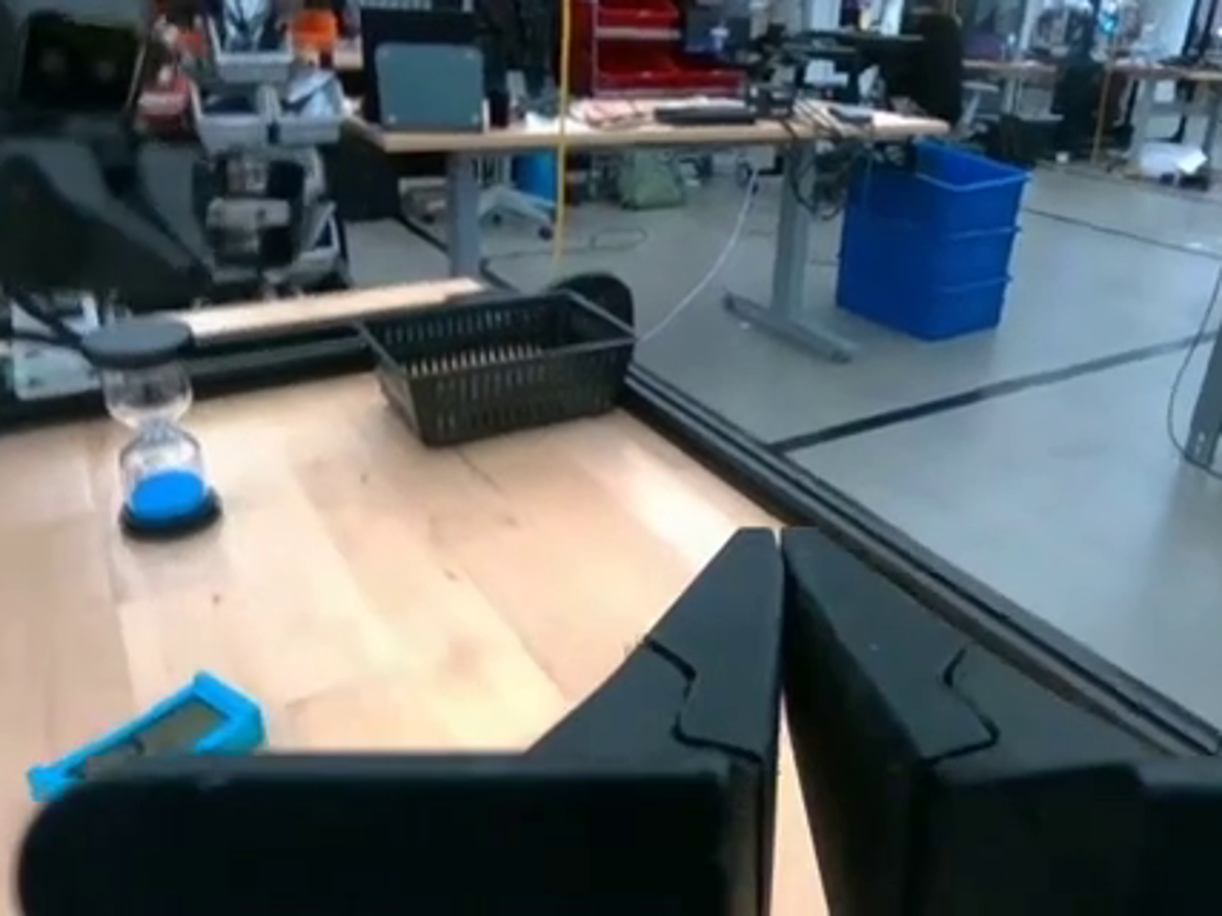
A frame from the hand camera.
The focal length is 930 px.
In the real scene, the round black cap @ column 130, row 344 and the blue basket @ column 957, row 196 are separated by 2.96 m, point to point.
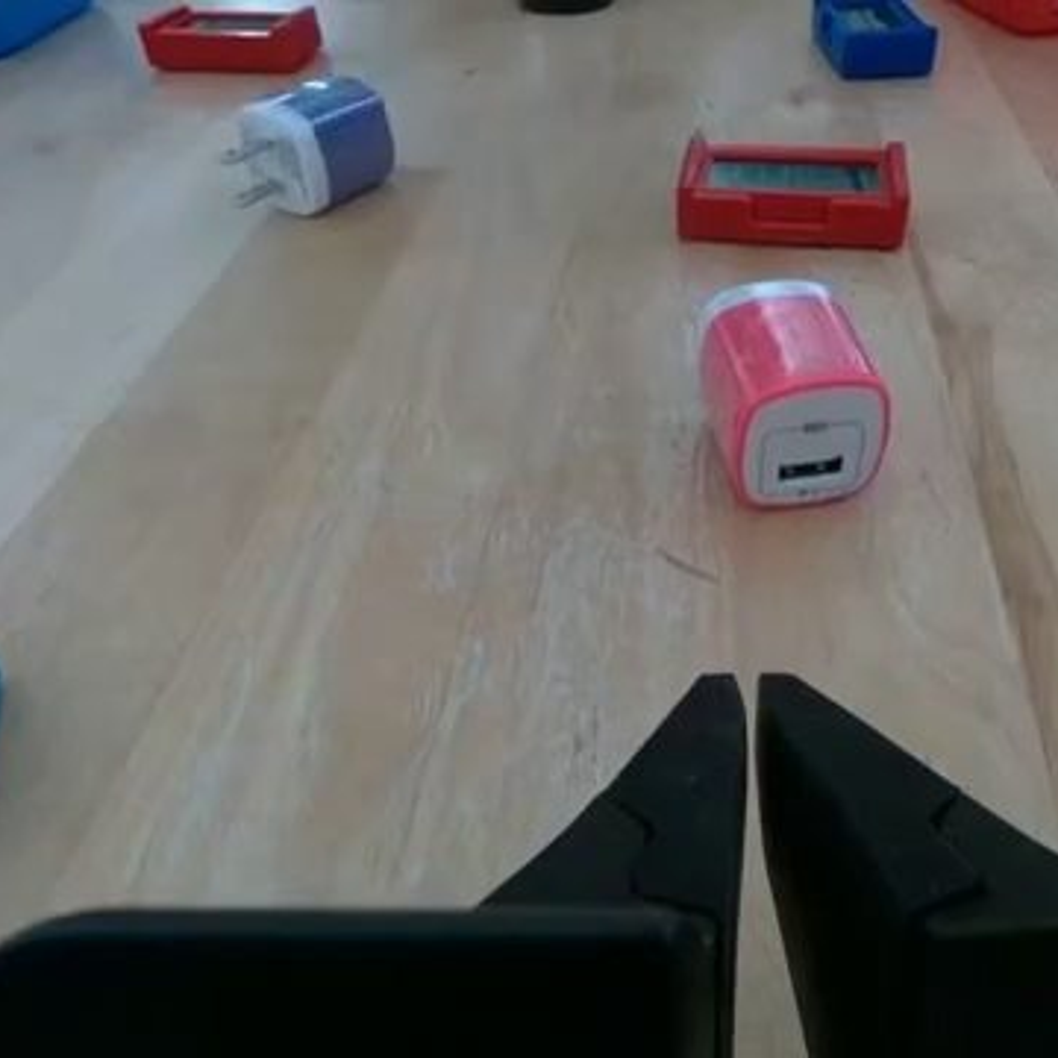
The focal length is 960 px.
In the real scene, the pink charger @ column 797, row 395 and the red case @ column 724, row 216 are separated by 0.11 m, point to point.
